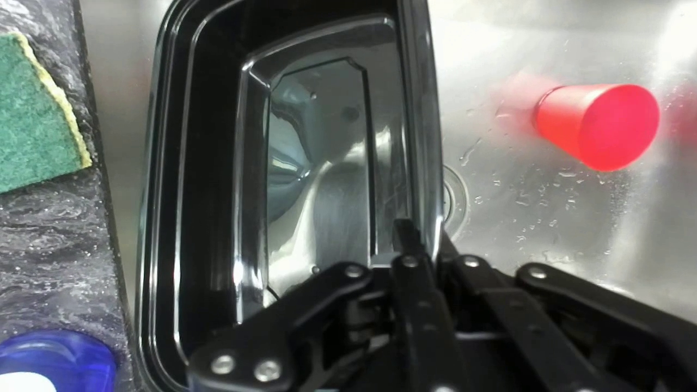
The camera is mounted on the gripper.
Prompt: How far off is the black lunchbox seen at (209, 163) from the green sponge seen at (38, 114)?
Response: Roughly 107 mm.

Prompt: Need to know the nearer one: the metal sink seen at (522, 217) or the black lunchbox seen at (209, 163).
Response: The black lunchbox.

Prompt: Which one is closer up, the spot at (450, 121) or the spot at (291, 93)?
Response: The spot at (291, 93).

